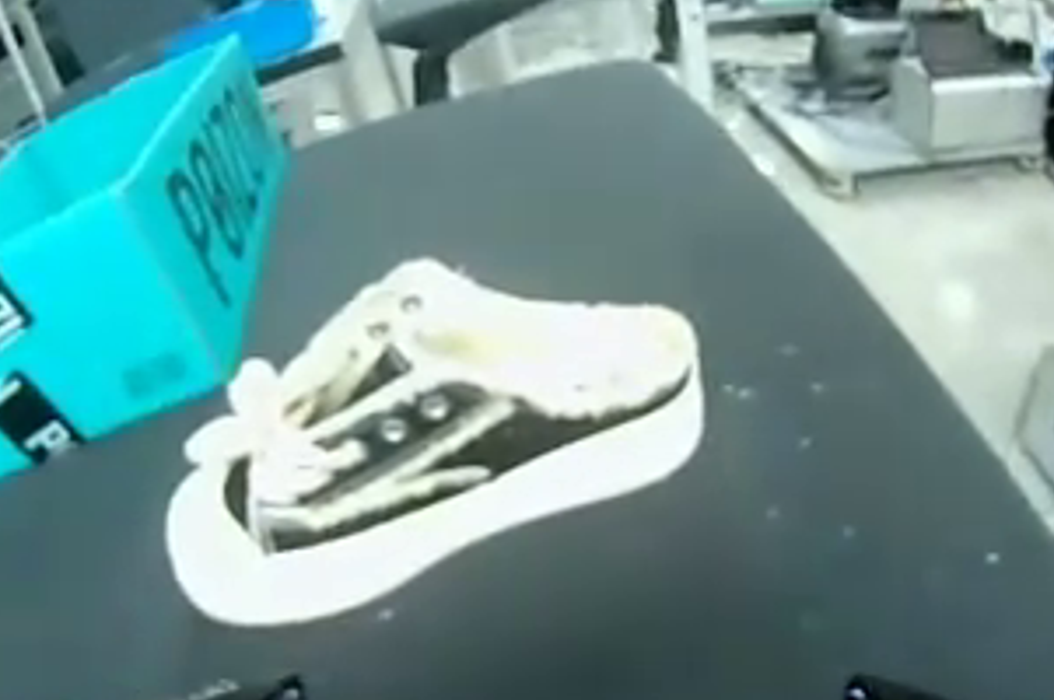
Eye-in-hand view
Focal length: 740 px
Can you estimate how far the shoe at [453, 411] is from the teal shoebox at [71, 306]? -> 29.1 centimeters
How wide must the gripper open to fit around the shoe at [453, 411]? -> 12.1 centimeters
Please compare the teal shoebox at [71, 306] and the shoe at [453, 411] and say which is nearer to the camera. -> The shoe
